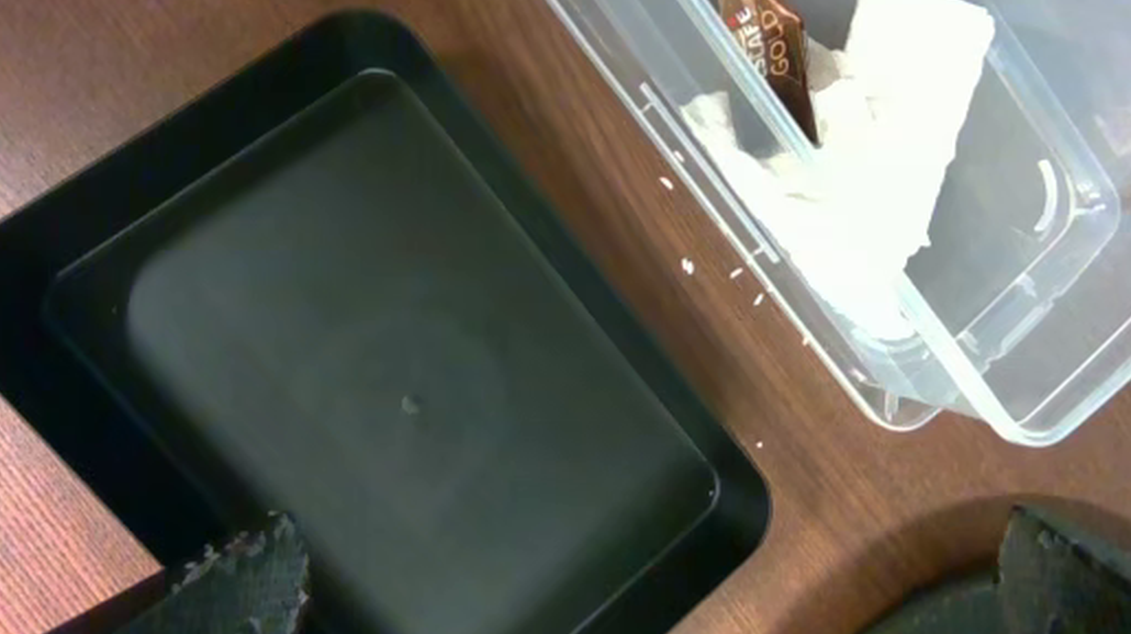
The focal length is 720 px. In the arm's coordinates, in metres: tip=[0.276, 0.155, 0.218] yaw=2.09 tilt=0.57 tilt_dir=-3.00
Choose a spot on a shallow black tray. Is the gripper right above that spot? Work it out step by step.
Shallow black tray: at (293, 319)
Where the gripper would land: (535, 405)
Gap right in the image ≈ -0.101 m
Gap up in the image ≈ 0.036 m
Image right, in the arm's axes = (cos(yaw), sin(yaw)) = (cos(2.09), sin(2.09)) = (-0.496, 0.868)
Image up, in the arm's axes = (-sin(yaw), cos(yaw)) = (-0.868, -0.496)
Move = gap right · image right + gap up · image up = -0.101 · (-0.496, 0.868) + 0.036 · (-0.868, -0.496) = (0.019, -0.106) m
New position = tip + move = (0.276, 0.155) + (0.019, -0.106) = (0.295, 0.049) m
Length of the move = √(0.019² + (-0.106)²) = 0.108 m
Lined up (within 0.02 m)? 0.108 ≥ 0.02, so no
